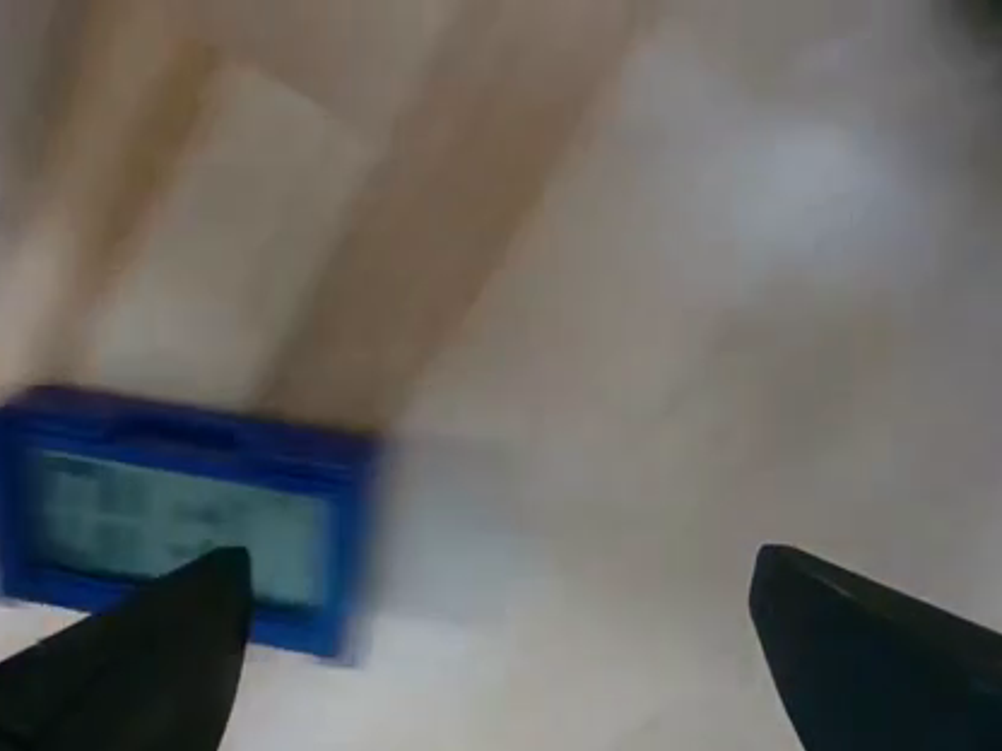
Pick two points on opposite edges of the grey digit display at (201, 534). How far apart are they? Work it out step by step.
True span ≈ 4.6 cm
Edge pixels: (33, 505), (323, 555)
Apparent span = √((323 − 33)² + (555 − 505)²) = 294 px
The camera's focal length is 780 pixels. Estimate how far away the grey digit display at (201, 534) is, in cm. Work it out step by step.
Depth = focal length × true span ÷ apparent span = 780 × 4.6 ÷ 294 = 12.2 cm
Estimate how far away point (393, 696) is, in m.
0.144
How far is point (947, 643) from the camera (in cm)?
7.4
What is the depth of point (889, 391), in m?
0.112
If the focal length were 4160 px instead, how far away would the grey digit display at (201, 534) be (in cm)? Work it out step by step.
Depth = focal length × true span ÷ apparent span = 4160 × 4.6 ÷ 294 = 65.1 cm
